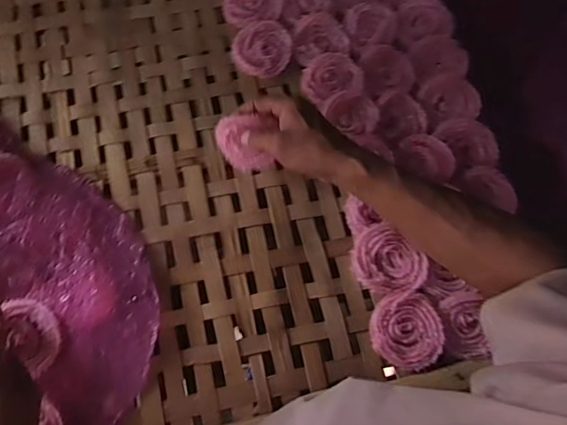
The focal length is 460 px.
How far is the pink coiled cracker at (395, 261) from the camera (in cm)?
52.2
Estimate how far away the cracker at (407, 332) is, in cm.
50.6
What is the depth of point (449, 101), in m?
0.562
